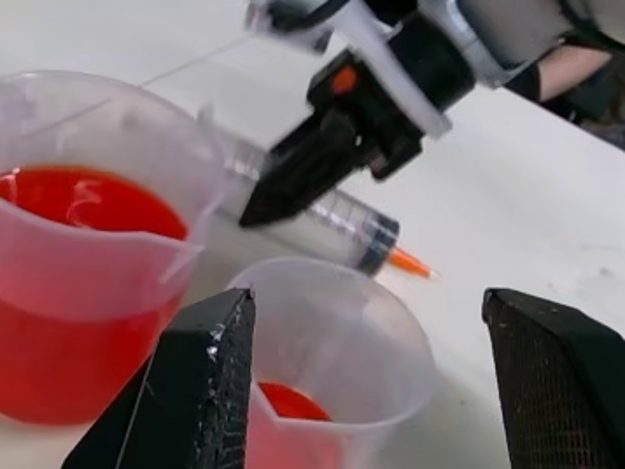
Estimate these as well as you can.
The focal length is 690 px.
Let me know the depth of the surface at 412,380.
9.8 inches
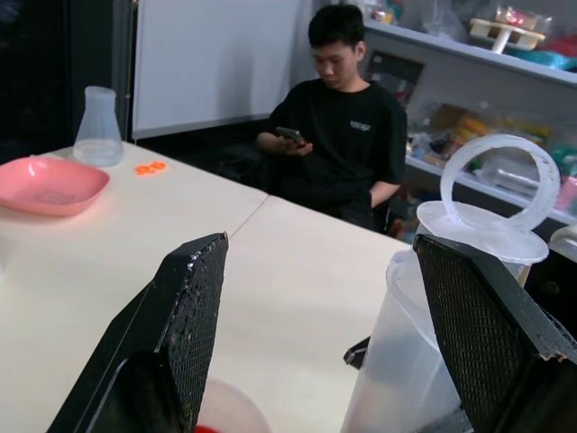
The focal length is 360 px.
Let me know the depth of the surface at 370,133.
46.2 inches
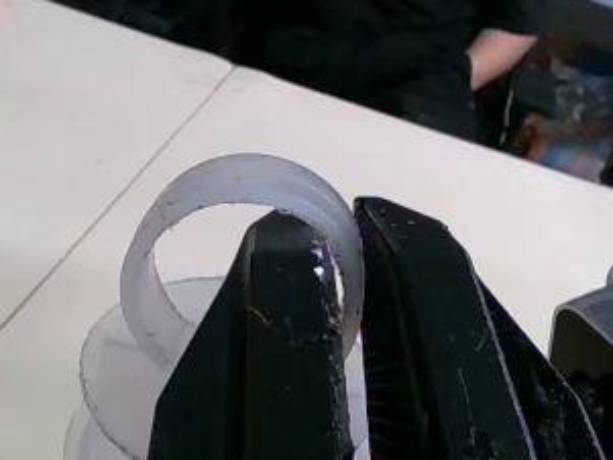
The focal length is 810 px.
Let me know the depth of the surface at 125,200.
19.9 inches
